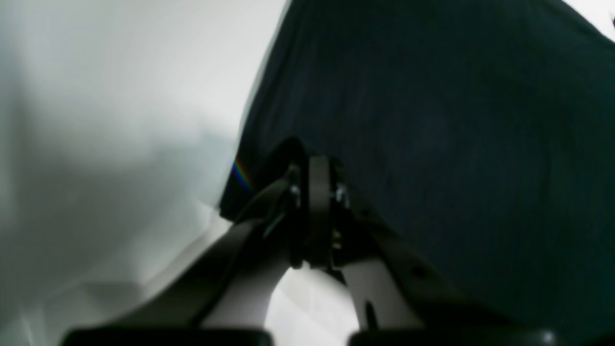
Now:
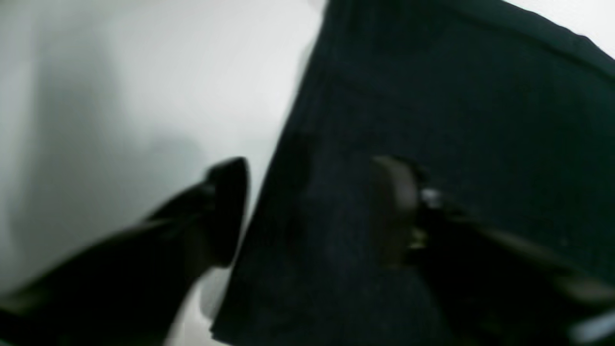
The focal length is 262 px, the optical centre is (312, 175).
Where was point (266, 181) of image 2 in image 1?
[269, 61]
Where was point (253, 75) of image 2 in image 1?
out of view
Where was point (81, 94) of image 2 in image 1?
out of view
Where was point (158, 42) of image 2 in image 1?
out of view
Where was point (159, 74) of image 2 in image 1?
out of view
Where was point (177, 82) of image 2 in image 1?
out of view
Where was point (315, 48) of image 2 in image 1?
out of view
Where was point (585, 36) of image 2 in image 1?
out of view
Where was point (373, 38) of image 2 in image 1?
out of view
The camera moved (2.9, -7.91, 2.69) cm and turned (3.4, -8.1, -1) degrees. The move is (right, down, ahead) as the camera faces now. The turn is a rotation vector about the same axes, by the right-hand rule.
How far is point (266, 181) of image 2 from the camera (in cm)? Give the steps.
In image 1: (269, 61)
Lens distortion: small
With the camera's turn undone = (269, 61) rotated by (-3.4, 8.1, 1) degrees = (309, 80)
Parallax in y = 80 - 181 = -101 px
Pixels from centre = 80 - 175 = -95 px
Depth = (focal length · move down - pixels from centre · move ahead) / parallax = (262 · (-7.91) - (-95) · 2.69) / (-101) = (-2072.42 - (-255.55)) / (-101) = -1816.87 / (-101) = 18.0 cm
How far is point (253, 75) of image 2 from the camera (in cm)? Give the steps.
In image 1: out of view, so can't triangulate
Depth by eye ≈ 20.6 cm
